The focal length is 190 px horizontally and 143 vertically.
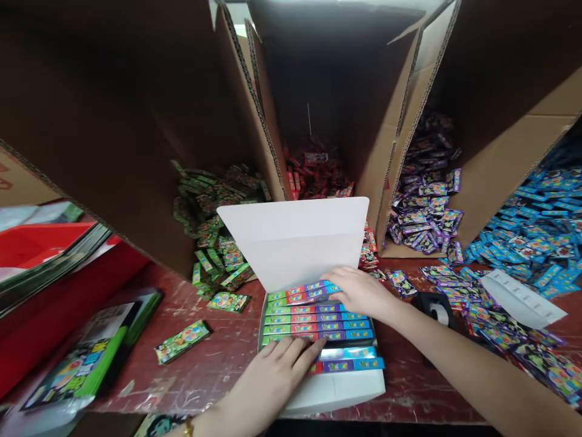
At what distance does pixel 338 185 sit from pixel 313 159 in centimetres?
15.8

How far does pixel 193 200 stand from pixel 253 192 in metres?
0.201

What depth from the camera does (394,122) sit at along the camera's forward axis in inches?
12.37

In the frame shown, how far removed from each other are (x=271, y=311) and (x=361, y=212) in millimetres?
319

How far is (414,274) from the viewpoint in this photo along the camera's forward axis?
1.610 feet

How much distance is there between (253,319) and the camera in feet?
1.553

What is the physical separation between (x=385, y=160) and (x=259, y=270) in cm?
38.1

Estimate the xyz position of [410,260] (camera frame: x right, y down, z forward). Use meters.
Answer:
(0.358, 0.170, 0.524)

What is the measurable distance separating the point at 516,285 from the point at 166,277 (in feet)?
3.037

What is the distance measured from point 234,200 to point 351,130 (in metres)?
0.492

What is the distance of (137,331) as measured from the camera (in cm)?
50.0

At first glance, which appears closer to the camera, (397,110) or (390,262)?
(397,110)

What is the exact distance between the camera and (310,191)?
74.4cm

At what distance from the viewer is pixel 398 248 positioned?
55.3cm

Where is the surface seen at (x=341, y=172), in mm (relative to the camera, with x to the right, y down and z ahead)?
(202, -244, 735)

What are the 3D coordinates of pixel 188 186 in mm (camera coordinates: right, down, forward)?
(-278, -121, 601)

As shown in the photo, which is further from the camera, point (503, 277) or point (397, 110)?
point (503, 277)

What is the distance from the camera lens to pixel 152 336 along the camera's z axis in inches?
19.57

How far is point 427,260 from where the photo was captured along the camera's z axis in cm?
52.0

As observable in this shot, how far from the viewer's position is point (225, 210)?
246 mm
